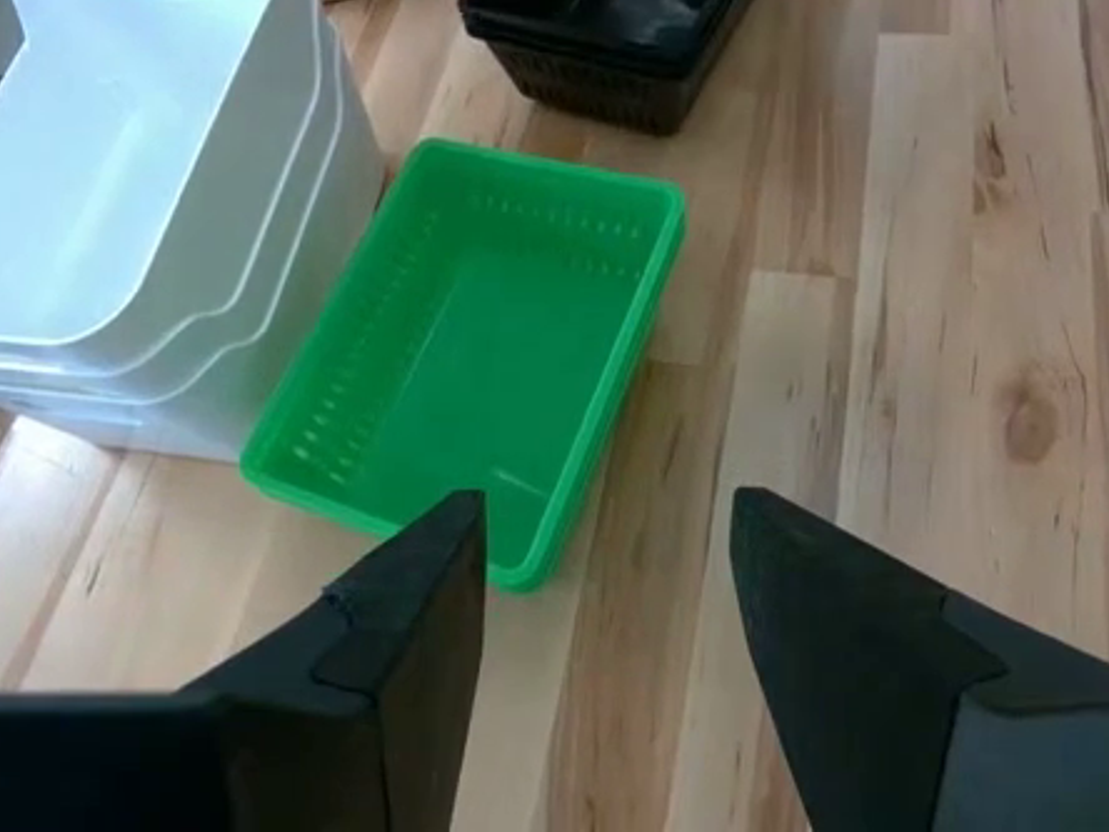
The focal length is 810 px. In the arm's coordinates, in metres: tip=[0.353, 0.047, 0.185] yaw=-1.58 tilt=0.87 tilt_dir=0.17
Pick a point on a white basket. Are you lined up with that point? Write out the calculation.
White basket: at (86, 228)
Going straight down, the gripper lands at: (692, 714)
Gap right in the image ~ -0.269 m
Gap up in the image ~ 0.218 m
Image right, in the arm's axes = (cos(yaw), sin(yaw)) = (cos(-1.58), sin(-1.58)) = (-0.009, -1.000)
Image up, in the arm's axes = (-sin(yaw), cos(yaw)) = (1.000, -0.009)
Move = gap right * image right + gap up * image up = -0.269 * (-0.009, -1.000) + 0.218 * (1.000, -0.009) = (0.220, 0.267) m
Goal = tip + move = (0.353, 0.047) + (0.220, 0.267) = (0.573, 0.314) m
Distance to move = sqrt(0.220**2 + 0.267**2) = 0.346 m
Lined up (within 0.02 m)? 0.346 >= 0.02, so no
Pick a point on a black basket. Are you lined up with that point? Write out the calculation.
Black basket: at (603, 46)
Going straight down, the gripper lands at: (692, 714)
Gap right in the image ~ -0.015 m
Gap up in the image ~ 0.275 m
Image right, in the arm's axes = (cos(yaw), sin(yaw)) = (cos(-1.58), sin(-1.58)) = (-0.009, -1.000)
Image up, in the arm's axes = (-sin(yaw), cos(yaw)) = (1.000, -0.009)
Move = gap right * image right + gap up * image up = -0.015 * (-0.009, -1.000) + 0.275 * (1.000, -0.009) = (0.275, 0.013) m
Goal = tip + move = (0.353, 0.047) + (0.275, 0.013) = (0.628, 0.060) m
Distance to move = sqrt(0.275**2 + 0.013**2) = 0.275 m
Lined up (within 0.02 m)? 0.275 >= 0.02, so no
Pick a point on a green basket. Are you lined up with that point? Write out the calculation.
Green basket: at (458, 373)
Going straight down, the gripper lands at: (692, 714)
Gap right in the image ~ -0.090 m
Gap up in the image ~ 0.142 m
Image right, in the arm's axes = (cos(yaw), sin(yaw)) = (cos(-1.58), sin(-1.58)) = (-0.009, -1.000)
Image up, in the arm's axes = (-sin(yaw), cos(yaw)) = (1.000, -0.009)
Move = gap right * image right + gap up * image up = -0.090 * (-0.009, -1.000) + 0.142 * (1.000, -0.009) = (0.143, 0.089) m
Goal = tip + move = (0.353, 0.047) + (0.143, 0.089) = (0.496, 0.136) m
Distance to move = sqrt(0.143**2 + 0.089**2) = 0.168 m
Lined up (within 0.02 m)? 0.168 >= 0.02, so no
